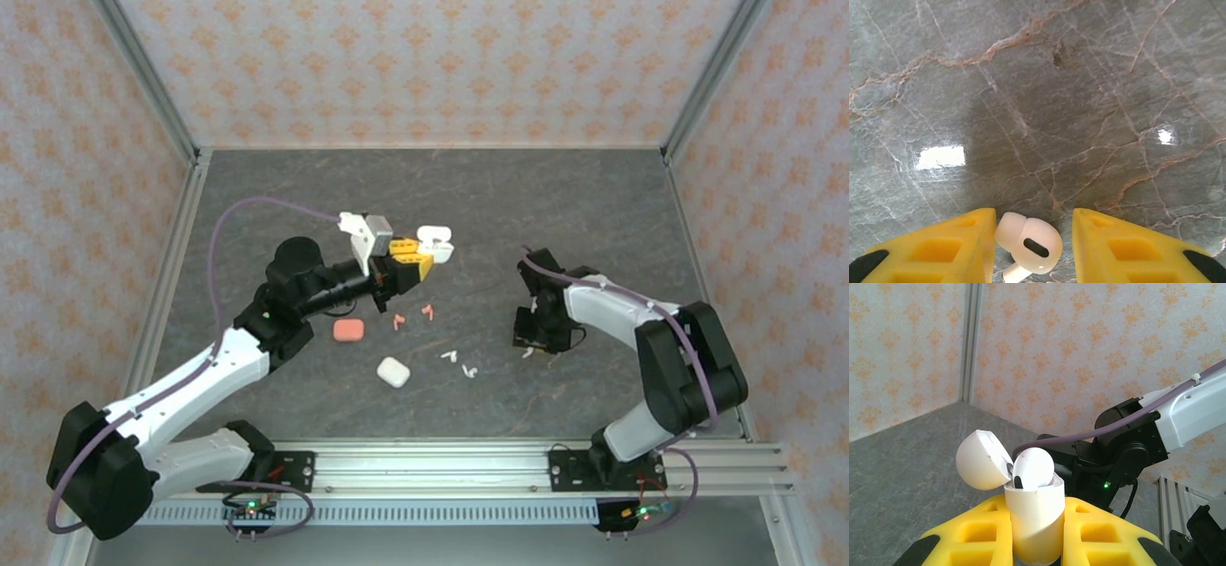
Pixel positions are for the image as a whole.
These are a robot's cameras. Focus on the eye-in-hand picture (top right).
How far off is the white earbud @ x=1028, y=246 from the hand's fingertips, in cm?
0.9 cm
